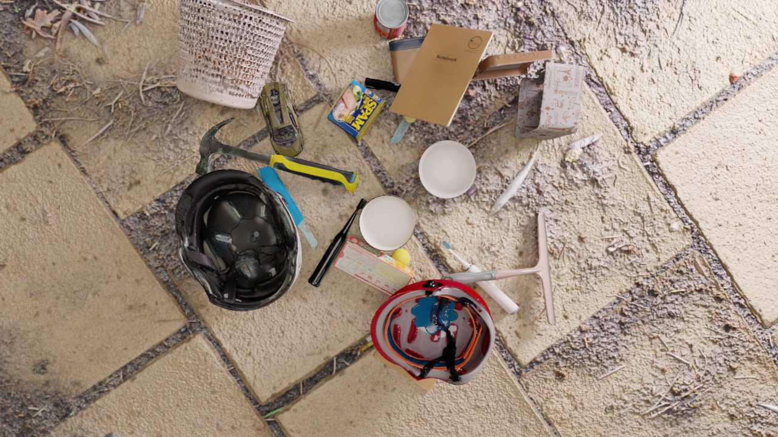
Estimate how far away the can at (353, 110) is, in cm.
115.5
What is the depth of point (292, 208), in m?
1.17
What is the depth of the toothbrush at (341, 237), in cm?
118.3
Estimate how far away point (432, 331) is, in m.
1.06
